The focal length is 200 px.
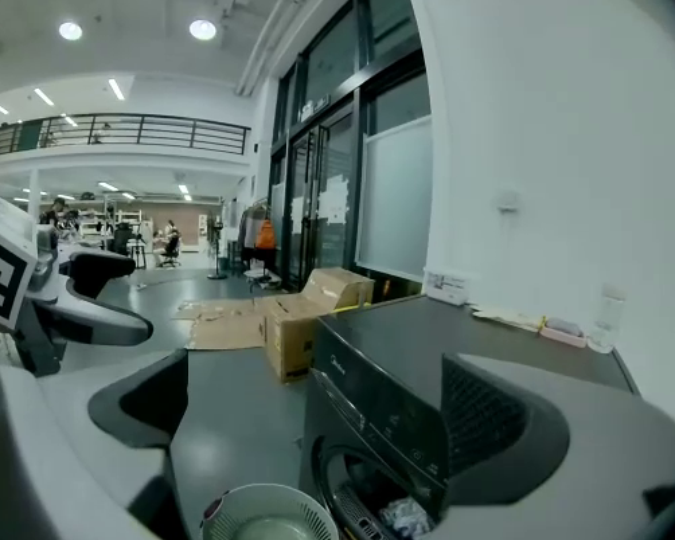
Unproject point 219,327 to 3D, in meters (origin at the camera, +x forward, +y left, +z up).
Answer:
(1.793, 1.161, -0.590)

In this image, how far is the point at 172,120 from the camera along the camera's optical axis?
286.2 cm

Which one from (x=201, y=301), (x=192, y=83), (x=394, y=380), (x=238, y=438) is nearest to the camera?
(x=394, y=380)

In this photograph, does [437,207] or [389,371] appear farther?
[437,207]

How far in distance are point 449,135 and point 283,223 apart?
104.50 inches

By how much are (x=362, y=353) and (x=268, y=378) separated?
1.258 meters

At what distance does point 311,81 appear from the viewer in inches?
98.85

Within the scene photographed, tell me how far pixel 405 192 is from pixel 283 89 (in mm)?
3913

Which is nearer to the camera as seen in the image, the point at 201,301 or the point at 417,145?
the point at 417,145

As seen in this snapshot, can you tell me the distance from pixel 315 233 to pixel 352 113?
1.418 metres

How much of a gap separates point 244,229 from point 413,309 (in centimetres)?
341.3

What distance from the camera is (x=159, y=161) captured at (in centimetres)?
286.7

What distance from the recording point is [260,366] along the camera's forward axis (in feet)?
4.504

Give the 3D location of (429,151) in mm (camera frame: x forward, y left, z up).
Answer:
(1265, -671, 825)

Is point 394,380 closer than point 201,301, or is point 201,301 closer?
point 394,380

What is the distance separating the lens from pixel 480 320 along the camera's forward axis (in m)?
0.455

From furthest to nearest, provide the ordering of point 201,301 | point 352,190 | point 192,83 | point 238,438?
point 192,83 > point 201,301 > point 352,190 > point 238,438

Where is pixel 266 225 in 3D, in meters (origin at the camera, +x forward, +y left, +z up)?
(2.836, 1.039, 0.669)

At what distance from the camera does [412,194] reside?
143.3 centimetres

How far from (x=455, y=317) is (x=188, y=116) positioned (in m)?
5.545

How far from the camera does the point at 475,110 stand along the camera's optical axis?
733mm

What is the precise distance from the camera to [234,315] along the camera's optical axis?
211.0 cm

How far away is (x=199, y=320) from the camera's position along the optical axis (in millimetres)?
1832
